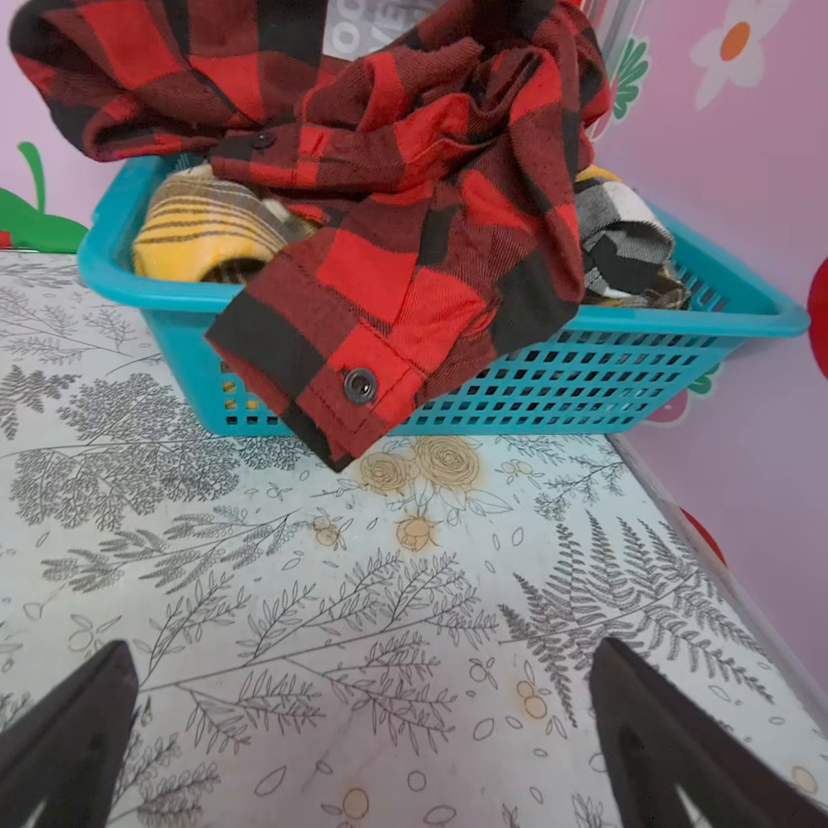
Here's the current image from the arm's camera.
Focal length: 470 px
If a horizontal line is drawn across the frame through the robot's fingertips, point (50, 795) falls below it.
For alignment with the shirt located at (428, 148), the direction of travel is right.
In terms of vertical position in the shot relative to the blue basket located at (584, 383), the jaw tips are further down.
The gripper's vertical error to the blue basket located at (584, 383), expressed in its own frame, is 2.1 cm down.
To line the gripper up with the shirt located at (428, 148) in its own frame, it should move 3.3 cm right and 8.9 cm up.
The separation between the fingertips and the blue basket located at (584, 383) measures 21.8 cm.
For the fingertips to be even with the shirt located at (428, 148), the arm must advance 18.1 cm.
